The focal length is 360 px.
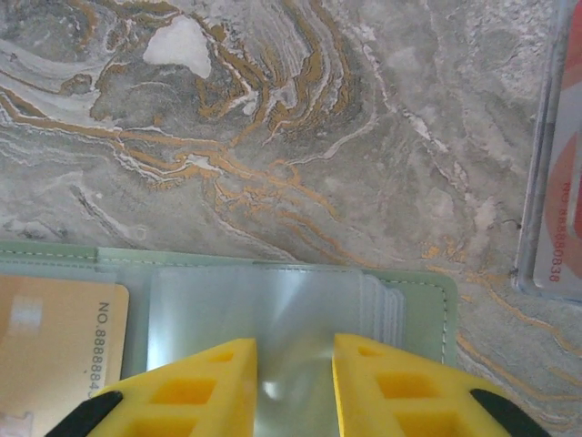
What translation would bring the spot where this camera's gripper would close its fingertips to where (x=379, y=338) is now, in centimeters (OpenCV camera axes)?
(2.3, -0.3, 0.4)

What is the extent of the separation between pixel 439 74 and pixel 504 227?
5.0 centimetres

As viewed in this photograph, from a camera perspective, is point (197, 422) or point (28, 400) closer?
point (197, 422)

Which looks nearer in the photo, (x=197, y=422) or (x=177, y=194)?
(x=197, y=422)

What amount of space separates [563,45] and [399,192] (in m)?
0.067

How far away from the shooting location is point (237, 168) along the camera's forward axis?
10.6 centimetres

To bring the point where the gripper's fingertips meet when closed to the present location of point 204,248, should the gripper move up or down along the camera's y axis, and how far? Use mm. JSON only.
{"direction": "up", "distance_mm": 27}

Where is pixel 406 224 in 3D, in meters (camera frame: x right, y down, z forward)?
(0.033, 0.002, 0.104)

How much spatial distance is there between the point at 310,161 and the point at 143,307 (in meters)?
0.065

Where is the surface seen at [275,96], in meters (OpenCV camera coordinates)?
(-0.005, -0.037, 0.107)

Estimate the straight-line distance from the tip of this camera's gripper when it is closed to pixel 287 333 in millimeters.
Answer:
5

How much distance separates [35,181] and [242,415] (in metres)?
0.091

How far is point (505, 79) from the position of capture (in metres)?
0.107

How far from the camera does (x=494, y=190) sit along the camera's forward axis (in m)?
0.104

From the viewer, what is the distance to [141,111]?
107 millimetres

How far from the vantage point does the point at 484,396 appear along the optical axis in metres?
0.061

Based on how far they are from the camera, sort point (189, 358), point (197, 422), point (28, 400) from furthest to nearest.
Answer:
point (28, 400), point (189, 358), point (197, 422)

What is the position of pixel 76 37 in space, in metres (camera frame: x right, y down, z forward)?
(-0.067, -0.056, 0.109)

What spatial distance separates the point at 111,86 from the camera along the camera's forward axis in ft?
0.355

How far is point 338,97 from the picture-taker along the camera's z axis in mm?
107

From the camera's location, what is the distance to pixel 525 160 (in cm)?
10.5

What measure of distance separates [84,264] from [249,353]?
58 millimetres

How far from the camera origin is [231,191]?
0.345ft

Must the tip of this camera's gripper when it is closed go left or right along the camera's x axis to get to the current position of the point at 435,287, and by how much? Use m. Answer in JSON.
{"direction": "right", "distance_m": 0.040}

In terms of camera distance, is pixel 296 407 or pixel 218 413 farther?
pixel 296 407

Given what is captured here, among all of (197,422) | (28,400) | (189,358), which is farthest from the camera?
(28,400)

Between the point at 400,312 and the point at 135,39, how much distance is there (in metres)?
0.115
